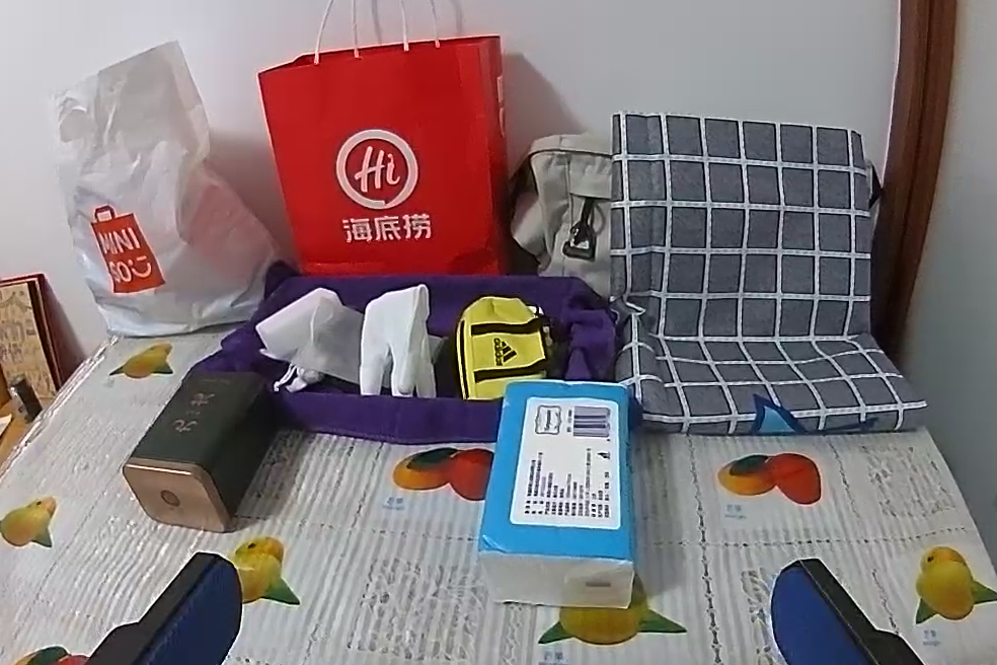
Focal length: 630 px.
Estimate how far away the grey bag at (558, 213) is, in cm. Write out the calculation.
Actual span: about 14.6 cm
Edges: (558, 134), (558, 276)
Span in pixels = 276 - 134 = 142 px
Distance = focal length * actual span / span in pixels = 630 * 14.6 / 142 = 64.8 cm
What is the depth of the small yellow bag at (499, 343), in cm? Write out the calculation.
Actual span: about 9.1 cm
Edges: (452, 366), (547, 321)
Span in pixels = sqrt((547 - 452)^2 + (366 - 321)^2) = 105 px
Distance = focal length * actual span / span in pixels = 630 * 9.1 / 105 = 54.6 cm
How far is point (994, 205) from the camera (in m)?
0.48
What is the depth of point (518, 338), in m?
0.53
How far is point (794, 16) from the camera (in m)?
0.56
